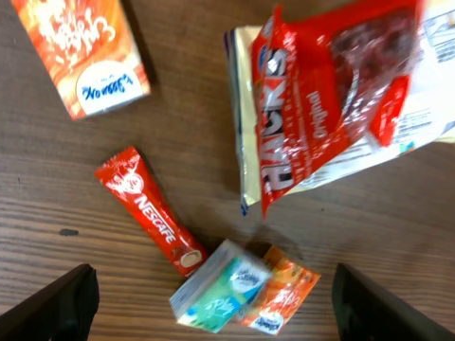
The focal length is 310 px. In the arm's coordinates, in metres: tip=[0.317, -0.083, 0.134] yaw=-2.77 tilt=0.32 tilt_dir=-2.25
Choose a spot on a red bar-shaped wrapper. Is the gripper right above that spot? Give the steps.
Red bar-shaped wrapper: pixel (123, 175)
Spot straight below the gripper: (159, 160)
Offset right in the image ≈ -0.026 m
Offset up in the image ≈ -0.006 m
Image right, in the arm's axes = (cos(yaw), sin(yaw)) = (cos(-2.77), sin(-2.77)) = (-0.932, -0.363)
Image up, in the arm's axes = (-sin(yaw), cos(yaw)) = (0.363, -0.932)
Move = offset right × image right + offset up × image up = -0.026 × (-0.932, -0.363) + (-0.006) × (0.363, -0.932) = (0.022, 0.015) m
Goal = tip + move = (0.317, -0.083) + (0.022, 0.015) = (0.339, -0.068) m
Length of the move = √(0.022² + 0.015²) = 0.027 m
Lined up (within 0.02 m)? 0.027 ≥ 0.02, so no
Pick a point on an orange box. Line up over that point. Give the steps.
Orange box: pixel (79, 31)
Spot straight below the gripper: (159, 160)
Offset right in the image ≈ -0.044 m
Offset up in the image ≈ 0.083 m
Image right, in the arm's axes = (cos(yaw), sin(yaw)) = (cos(-2.77), sin(-2.77)) = (-0.932, -0.363)
Image up, in the arm's axes = (-sin(yaw), cos(yaw)) = (0.363, -0.932)
Move = offset right × image right + offset up × image up = -0.044 × (-0.932, -0.363) + 0.083 × (0.363, -0.932) = (0.071, -0.061) m
Goal = tip + move = (0.317, -0.083) + (0.071, -0.061) = (0.388, -0.144) m
Length of the move = √(0.071² + (-0.061)²) = 0.094 m
Lined up already (within 0.02 m)? 0.094 ≥ 0.02, so no
